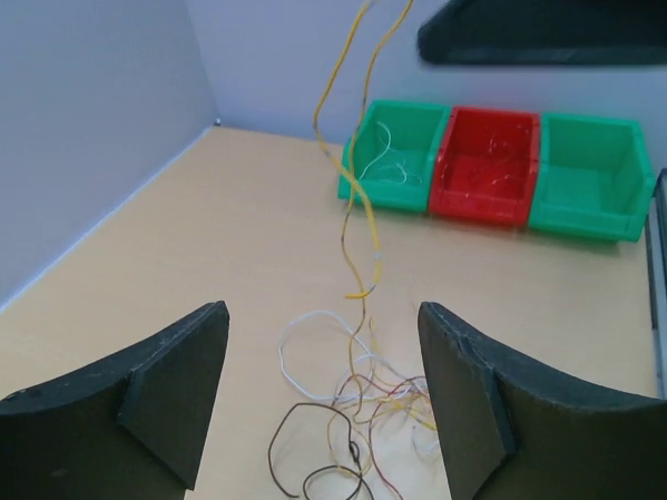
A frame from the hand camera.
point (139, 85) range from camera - 660 millimeters.
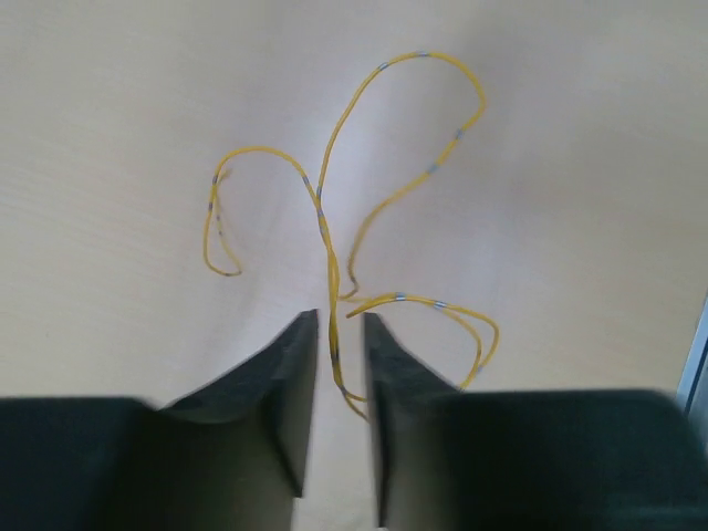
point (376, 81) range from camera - 274 millimeters.
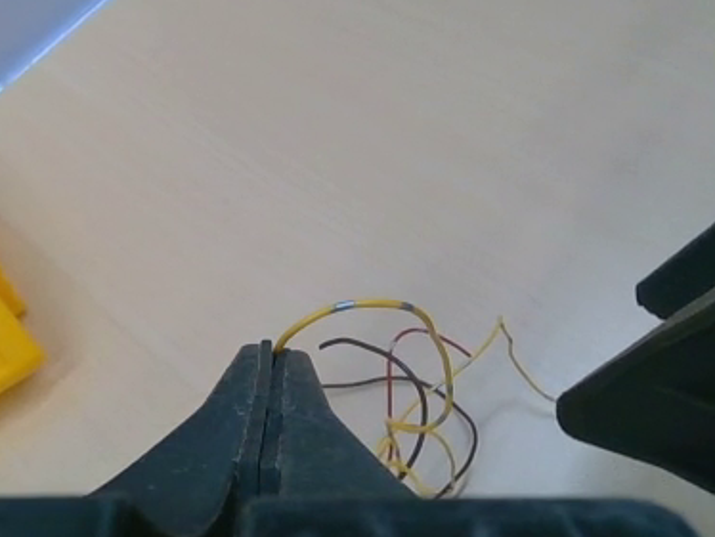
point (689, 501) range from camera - 321 millimeters.
